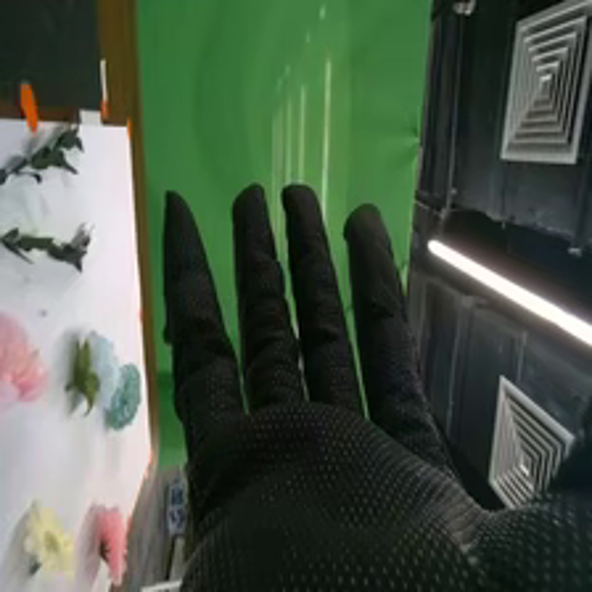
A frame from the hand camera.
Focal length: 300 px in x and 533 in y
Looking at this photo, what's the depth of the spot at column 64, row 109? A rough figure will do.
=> Depth: 280 mm.
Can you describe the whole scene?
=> A black textured glove with its fingers spread fills the middle of the view, in front of a green backdrop. On the left, flowers and leafy sprigs lie on a white surface. On the right is a dark ceiling with square vents and a bright tube light.
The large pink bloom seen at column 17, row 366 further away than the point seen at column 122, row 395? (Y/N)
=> N.
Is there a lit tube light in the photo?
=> Yes, a bright white tube light is on.
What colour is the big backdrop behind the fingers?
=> Green
